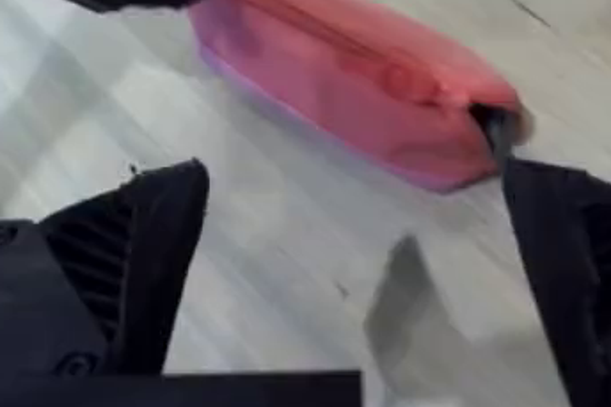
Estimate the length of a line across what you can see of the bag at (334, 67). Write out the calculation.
Actual size: about 8.0 cm
Opposite edges: (306, 119), (370, 4)
Size in the image = sqrt((370 - 306)^2 + (119 - 4)^2) = 132 px
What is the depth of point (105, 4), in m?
0.34
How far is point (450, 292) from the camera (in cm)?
38.8
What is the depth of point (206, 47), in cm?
42.7
